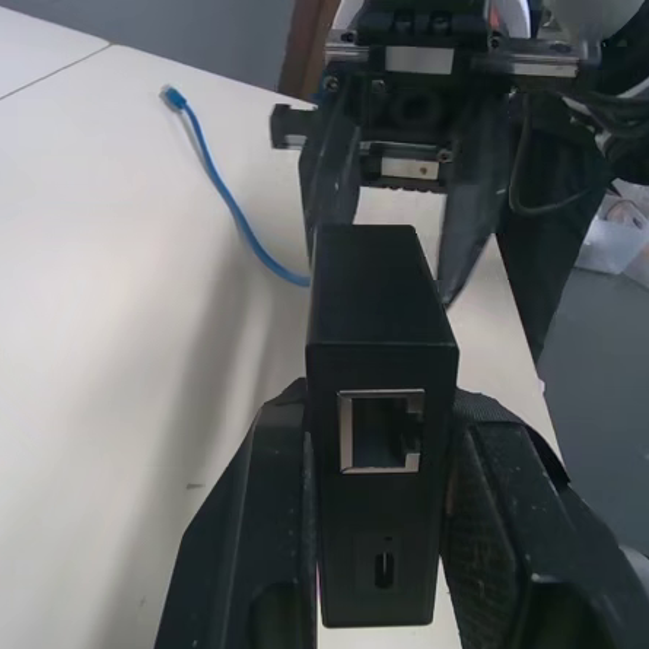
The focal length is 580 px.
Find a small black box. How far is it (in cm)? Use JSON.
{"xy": [382, 350], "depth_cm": 7.3}
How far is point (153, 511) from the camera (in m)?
0.195
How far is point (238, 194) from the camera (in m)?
0.393
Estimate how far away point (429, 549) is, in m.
0.085
